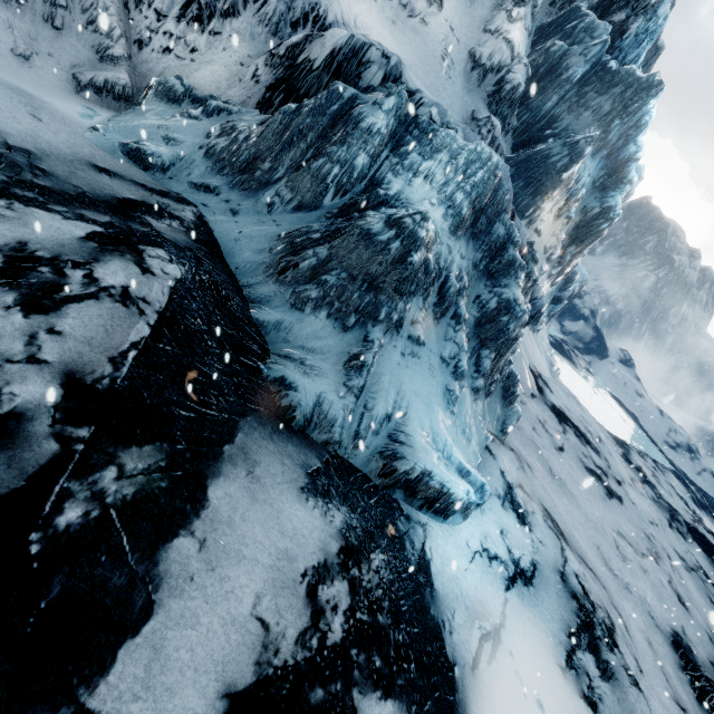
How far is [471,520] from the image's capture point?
7531 mm

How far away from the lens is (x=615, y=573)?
10375 millimetres

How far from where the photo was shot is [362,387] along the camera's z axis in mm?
6512

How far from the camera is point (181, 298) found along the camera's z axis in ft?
15.1

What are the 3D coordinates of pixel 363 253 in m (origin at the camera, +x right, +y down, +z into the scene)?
(0.12, -2.05, 7.08)

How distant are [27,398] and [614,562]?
1434cm

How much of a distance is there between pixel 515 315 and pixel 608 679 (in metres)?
8.01

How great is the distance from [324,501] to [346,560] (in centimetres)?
80

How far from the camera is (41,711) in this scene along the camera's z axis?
246 cm

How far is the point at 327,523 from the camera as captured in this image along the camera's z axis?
459cm

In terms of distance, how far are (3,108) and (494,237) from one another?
10773mm

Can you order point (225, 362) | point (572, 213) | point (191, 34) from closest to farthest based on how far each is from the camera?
point (225, 362)
point (191, 34)
point (572, 213)

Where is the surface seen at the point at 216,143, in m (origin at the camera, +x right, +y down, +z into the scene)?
(-3.36, -5.12, 8.56)

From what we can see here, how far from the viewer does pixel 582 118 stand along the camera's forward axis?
2055 cm

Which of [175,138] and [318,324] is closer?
[318,324]

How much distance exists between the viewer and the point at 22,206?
14.8 feet

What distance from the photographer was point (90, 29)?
8.21 metres

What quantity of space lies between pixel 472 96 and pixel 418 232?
15.5 metres

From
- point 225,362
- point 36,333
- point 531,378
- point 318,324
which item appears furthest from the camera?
point 531,378

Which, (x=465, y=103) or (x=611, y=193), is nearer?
(x=465, y=103)

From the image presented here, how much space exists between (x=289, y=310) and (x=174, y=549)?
453 cm

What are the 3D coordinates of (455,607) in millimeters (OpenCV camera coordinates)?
(1600, 4059, 5785)
